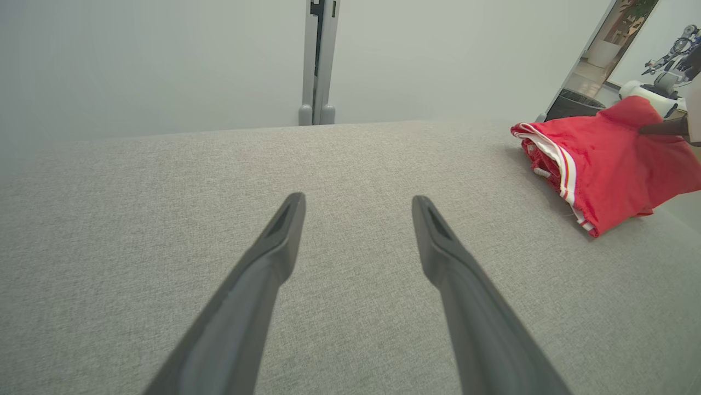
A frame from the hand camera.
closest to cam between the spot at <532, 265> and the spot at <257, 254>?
the spot at <257, 254>
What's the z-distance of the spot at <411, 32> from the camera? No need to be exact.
approximately 740 mm
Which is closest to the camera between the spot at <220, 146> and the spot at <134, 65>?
the spot at <220, 146>
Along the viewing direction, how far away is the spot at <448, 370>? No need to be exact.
approximately 184 mm
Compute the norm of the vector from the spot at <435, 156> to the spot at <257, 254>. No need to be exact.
approximately 362 mm
